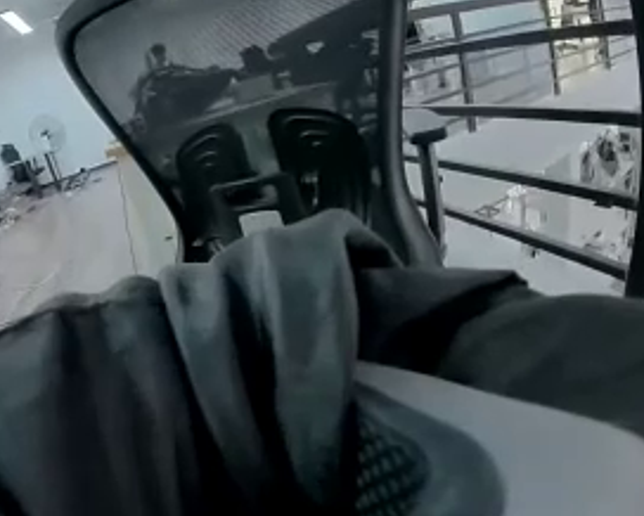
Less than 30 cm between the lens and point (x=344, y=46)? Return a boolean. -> False
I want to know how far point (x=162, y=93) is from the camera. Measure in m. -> 0.436 m, roughly.
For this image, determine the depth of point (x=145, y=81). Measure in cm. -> It's roughly 42.1 cm from the lens.
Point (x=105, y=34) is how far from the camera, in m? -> 0.360 m or so.
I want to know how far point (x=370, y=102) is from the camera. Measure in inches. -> I'd estimate 17.8 in.
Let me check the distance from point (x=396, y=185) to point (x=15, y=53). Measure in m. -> Approximately 6.379 m.
